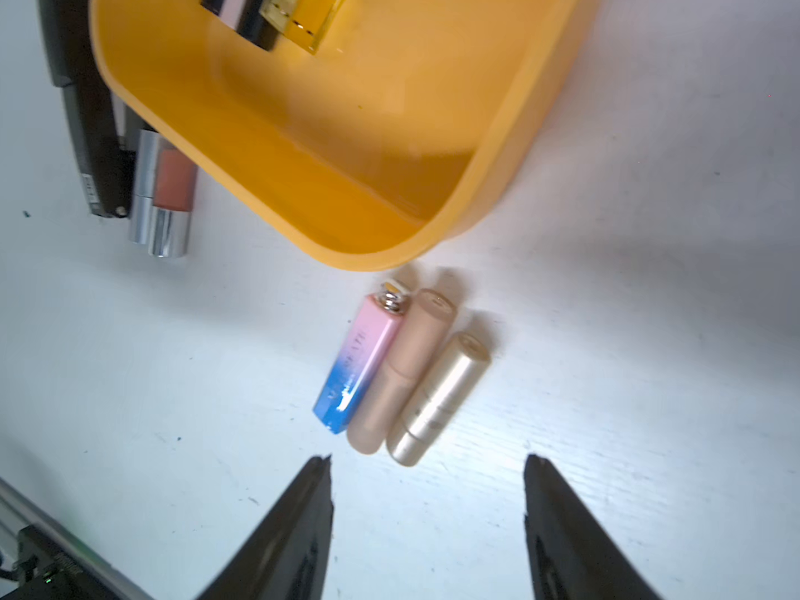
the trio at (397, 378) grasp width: 63 millimeters.
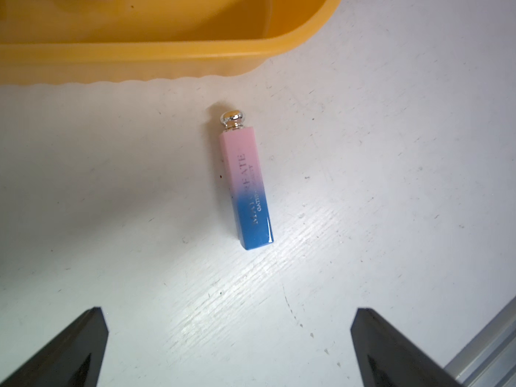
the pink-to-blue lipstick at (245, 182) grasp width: 20 millimeters.
